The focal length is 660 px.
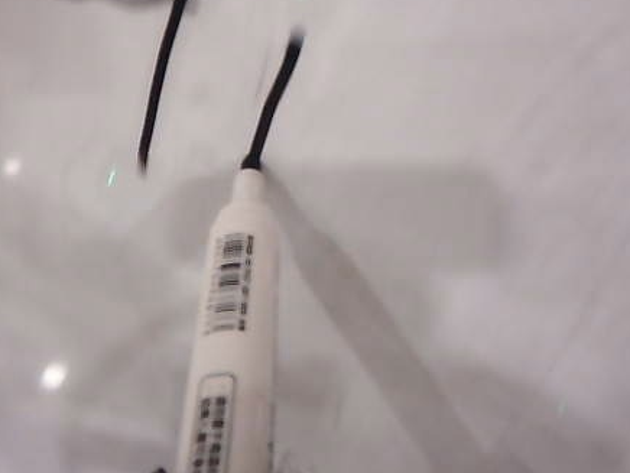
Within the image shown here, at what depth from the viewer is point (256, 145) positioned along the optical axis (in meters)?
0.156

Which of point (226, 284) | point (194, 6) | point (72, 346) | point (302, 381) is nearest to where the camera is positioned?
point (226, 284)

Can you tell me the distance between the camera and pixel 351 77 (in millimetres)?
143

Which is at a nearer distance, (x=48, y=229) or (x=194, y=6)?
(x=194, y=6)

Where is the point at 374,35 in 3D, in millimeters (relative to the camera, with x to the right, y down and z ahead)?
(12, -41, 137)

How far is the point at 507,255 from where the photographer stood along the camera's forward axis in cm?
14.9

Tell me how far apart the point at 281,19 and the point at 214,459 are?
9.2 centimetres

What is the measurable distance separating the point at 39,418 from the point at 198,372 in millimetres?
146

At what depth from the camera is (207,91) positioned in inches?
6.07

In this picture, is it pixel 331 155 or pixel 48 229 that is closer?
pixel 331 155

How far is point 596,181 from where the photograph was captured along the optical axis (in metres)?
0.137

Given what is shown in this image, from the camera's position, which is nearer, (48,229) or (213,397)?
(213,397)

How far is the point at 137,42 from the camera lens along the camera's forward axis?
15.4 centimetres

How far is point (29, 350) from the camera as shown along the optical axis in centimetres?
21.4

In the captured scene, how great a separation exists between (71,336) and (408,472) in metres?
0.110

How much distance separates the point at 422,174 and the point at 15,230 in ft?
0.403

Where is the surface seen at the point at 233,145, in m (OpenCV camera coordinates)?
(-0.020, -0.022, 0.158)

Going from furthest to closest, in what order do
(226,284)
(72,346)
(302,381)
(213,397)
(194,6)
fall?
1. (72,346)
2. (302,381)
3. (194,6)
4. (226,284)
5. (213,397)

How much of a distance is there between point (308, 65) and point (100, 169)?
6.6 cm

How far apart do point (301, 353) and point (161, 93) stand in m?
0.078

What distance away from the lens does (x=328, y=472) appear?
19.6 centimetres

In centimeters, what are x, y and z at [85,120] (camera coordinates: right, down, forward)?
(-5.9, -3.0, 16.8)

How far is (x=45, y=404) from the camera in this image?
0.735 ft
